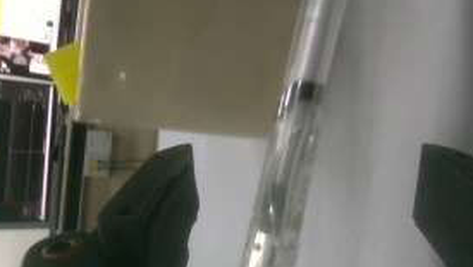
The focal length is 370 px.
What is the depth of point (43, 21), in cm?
183.4
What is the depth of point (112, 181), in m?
1.494
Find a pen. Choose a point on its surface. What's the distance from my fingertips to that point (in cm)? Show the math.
Where the fingertips would meet: at (302, 171), depth ≈ 11.4 cm
Pen: at (276, 223), depth ≈ 10.3 cm
Forward = object depth - fingertip depth = 10.3 - 11.4 = -1.1 cm
Right of the fingertips ≈ -0.8 cm
Down from the fingertips ≈ 1.3 cm
Straight-line distance = √(forward² + right² + down²) = √((-1.1)² + (-0.8)² + 1.3²) = 1.9 cm
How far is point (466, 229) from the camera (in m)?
0.077
